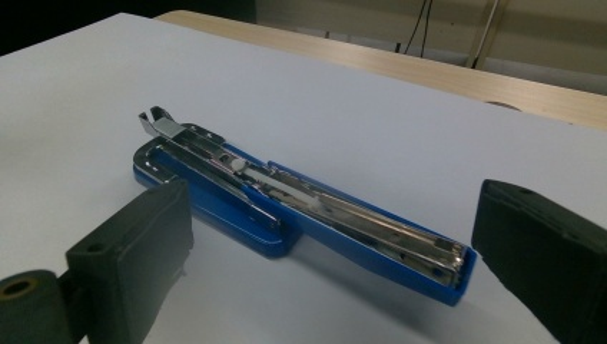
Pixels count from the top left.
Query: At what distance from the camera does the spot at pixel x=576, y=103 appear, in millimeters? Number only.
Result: 294
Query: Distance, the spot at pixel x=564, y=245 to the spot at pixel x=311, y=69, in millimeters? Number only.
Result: 286
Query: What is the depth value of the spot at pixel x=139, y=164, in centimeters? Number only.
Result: 20.7
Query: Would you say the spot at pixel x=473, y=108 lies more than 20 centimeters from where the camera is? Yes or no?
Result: yes
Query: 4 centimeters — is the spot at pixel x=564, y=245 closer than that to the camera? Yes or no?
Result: no
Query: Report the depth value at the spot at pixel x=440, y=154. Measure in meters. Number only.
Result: 0.221
